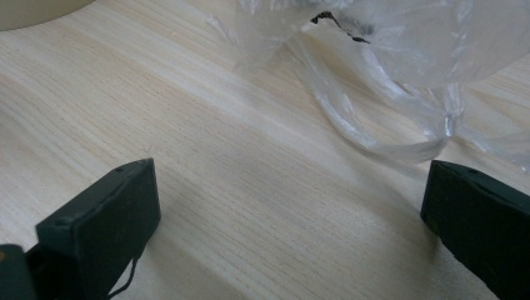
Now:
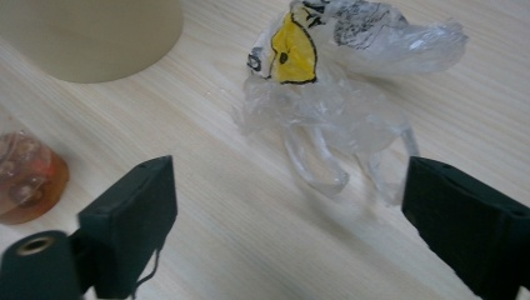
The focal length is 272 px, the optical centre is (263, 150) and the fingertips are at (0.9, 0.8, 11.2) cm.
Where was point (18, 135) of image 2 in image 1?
out of view
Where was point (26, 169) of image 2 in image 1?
out of view
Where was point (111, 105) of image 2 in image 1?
[25, 59]
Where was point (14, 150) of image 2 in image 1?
out of view
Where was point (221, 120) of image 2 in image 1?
[197, 68]
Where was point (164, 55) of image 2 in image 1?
out of view
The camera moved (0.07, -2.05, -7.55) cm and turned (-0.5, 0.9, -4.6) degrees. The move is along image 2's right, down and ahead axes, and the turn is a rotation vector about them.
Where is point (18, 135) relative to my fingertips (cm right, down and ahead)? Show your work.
Same point in image 1: out of view, so can't triangulate
Depth ≈ 15.4 cm
Right of the camera ≈ -14.1 cm
Down from the camera ≈ -0.9 cm
Offset = (right, down, depth) - fingertips = (-14.1, -0.9, 15.4) - (0.9, 0.8, 11.2) = (-15.0, -1.7, 4.2) cm
Between the fingers? no
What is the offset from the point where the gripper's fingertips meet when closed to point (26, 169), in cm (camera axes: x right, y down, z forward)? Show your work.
Same point in image 1: out of view, so can't triangulate
Depth ≈ 15.1 cm
Right of the camera ≈ -13.3 cm
Down from the camera ≈ 1.0 cm
Offset = (right, down, depth) - fingertips = (-13.3, 1.0, 15.1) - (0.9, 0.8, 11.2) = (-14.2, 0.2, 3.9) cm
Between the fingers? no
